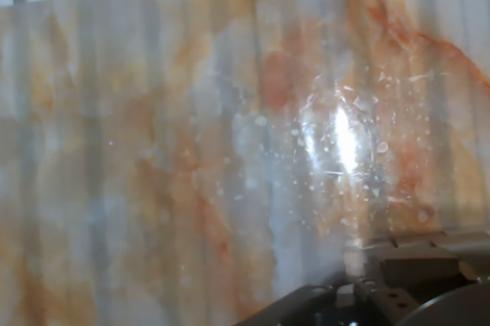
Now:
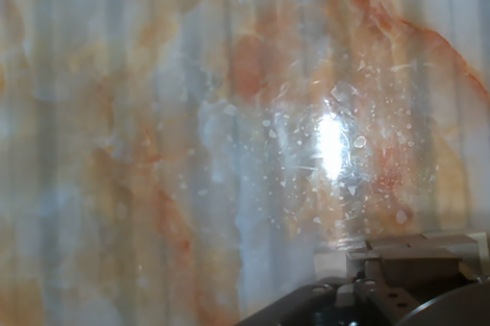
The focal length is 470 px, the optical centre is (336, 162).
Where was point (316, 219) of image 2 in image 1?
[343, 219]
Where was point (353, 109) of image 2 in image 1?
[375, 117]
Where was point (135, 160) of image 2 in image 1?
[175, 170]
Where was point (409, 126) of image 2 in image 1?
[427, 132]
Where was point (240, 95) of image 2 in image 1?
[270, 107]
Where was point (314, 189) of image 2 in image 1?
[341, 192]
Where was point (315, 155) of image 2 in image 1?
[340, 161]
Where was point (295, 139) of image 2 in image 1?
[322, 146]
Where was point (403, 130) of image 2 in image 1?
[423, 135]
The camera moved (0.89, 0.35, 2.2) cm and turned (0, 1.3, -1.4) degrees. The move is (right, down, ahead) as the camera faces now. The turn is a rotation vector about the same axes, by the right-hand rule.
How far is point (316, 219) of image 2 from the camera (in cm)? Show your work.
Match in image 1: (343, 219)
Lens distortion: small
Corrected for the turn = (343, 219) rotated by (0, -1.3, 1.4) degrees = (331, 219)
Parallax in x = 331 − 316 = 15 px
Pixels from centre = 331 − 336 = -5 px
Depth = (focal length × move right − pixels from centre × move ahead) ÷ parallax = (470 × 0.89 − (-5) × 2.2) ÷ 15 = (418.3 − (-11)) ÷ 15 = 429.3 ÷ 15 = 28.6 cm
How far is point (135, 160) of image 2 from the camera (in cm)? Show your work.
Match in image 1: (175, 170)
Lens distortion: small
Corrected for the turn = (175, 170) rotated by (0, -1.3, 1.4) degrees = (163, 166)
Parallax in x = 163 − 135 = 28 px
Pixels from centre = 163 − 336 = -173 px
Depth = (focal length × move right − pixels from centre × move ahead) ÷ parallax = (470 × 0.89 − (-173) × 2.2) ÷ 28 = (418.3 − (-380.6)) ÷ 28 = 798.9 ÷ 28 = 28.5 cm
